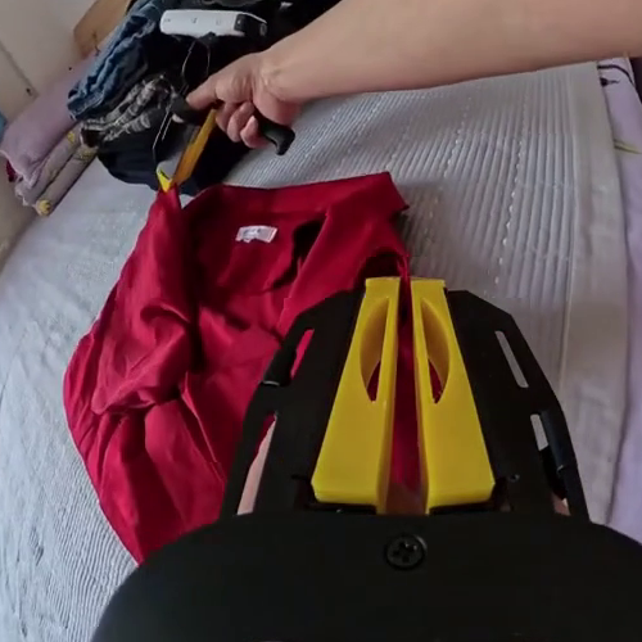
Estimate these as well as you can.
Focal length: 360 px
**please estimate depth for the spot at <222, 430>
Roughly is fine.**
About 33 centimetres.

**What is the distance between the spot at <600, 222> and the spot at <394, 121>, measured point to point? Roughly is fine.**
About 34 centimetres.

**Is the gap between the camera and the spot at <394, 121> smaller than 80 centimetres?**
Yes.

